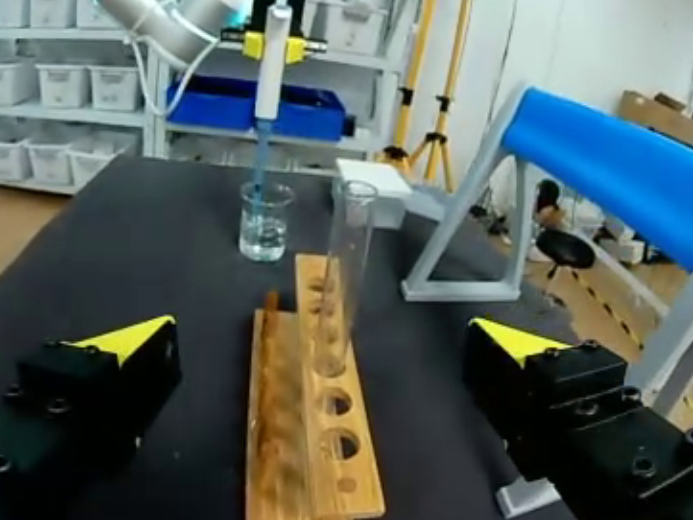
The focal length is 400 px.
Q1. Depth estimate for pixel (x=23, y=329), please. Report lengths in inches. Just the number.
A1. 11.6

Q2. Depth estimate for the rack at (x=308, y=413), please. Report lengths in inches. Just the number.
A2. 8.7

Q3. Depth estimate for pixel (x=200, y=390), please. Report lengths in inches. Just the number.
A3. 12.3

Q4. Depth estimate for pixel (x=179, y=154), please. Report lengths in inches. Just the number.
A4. 78.7

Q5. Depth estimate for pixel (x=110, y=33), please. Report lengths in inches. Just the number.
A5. 55.8

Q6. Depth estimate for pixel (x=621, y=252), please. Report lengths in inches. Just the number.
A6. 96.2

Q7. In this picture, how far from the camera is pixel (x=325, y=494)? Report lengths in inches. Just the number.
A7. 6.9

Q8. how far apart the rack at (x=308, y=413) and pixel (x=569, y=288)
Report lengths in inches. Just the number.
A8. 91.3

